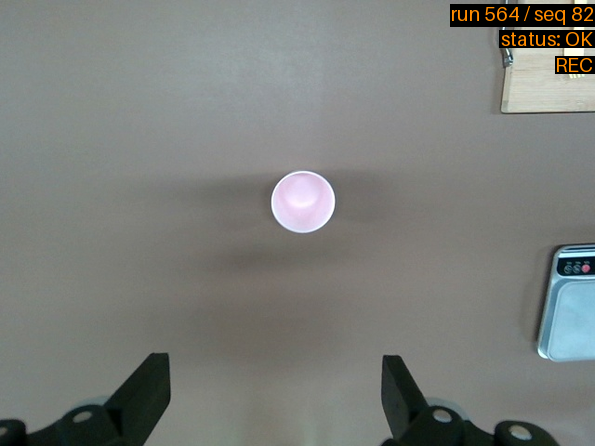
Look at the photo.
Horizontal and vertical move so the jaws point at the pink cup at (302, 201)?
Move 1.3 centimeters right and 6.8 centimeters up to align with the pink cup at (302, 201).
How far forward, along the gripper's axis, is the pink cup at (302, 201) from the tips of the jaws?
35.6 centimeters or so.
